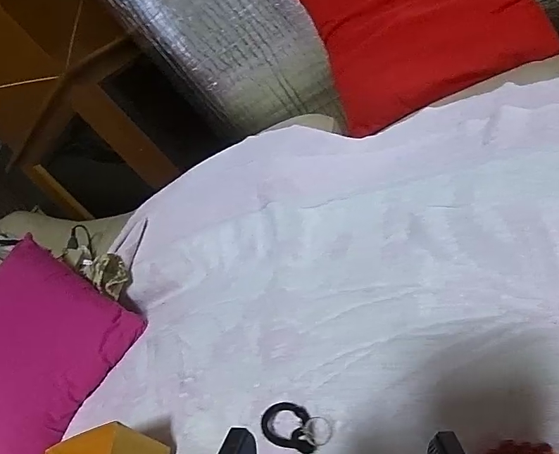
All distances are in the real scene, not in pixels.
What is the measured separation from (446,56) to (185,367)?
1.981 feet

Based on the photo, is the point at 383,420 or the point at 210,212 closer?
the point at 383,420

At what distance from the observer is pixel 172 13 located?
3.172 feet

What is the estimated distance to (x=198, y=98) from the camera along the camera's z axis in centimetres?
112.7

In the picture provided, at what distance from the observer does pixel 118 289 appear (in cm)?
77.7

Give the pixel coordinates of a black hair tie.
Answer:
(288,426)

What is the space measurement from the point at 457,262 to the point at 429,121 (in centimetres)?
28.9

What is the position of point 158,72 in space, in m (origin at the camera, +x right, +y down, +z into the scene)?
(-0.331, -0.430, 1.102)

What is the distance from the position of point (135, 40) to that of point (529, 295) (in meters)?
1.109

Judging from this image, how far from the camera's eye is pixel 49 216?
1177mm

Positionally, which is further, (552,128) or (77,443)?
(77,443)

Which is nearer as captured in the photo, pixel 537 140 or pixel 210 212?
pixel 537 140

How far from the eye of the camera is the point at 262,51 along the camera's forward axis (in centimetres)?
99.3

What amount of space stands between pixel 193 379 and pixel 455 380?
0.972 feet

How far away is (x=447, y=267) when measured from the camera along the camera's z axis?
0.309 meters

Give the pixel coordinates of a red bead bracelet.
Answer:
(539, 453)

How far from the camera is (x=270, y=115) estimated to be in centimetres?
110.6

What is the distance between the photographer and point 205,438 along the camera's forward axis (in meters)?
0.352

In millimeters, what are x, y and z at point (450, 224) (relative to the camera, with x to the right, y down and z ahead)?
(142, -6, 345)
